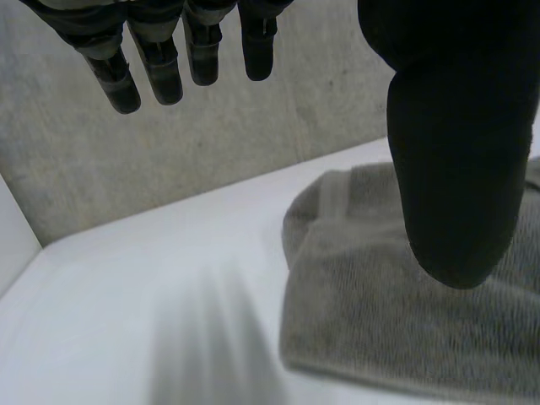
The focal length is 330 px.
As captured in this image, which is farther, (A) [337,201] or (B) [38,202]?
(B) [38,202]

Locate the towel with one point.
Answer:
[380, 313]

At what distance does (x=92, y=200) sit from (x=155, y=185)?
126mm

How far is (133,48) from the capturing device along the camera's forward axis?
0.600 meters

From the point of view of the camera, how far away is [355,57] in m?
0.718

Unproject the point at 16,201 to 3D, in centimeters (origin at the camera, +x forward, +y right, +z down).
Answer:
(62.0, -48.1, -0.8)

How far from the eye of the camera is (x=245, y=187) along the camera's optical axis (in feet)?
2.248

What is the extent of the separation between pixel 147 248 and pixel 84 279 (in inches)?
3.73

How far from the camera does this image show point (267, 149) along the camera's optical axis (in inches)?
28.66

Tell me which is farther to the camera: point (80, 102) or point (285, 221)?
point (80, 102)

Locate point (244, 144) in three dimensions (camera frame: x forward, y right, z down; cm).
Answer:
(71.0, -5.7, -13.0)

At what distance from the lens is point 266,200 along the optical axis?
1.958 feet

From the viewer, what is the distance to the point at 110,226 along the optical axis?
2.167ft

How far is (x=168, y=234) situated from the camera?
1.812 ft

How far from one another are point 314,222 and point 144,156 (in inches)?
16.88

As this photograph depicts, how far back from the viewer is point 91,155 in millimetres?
636

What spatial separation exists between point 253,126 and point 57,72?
36.8cm
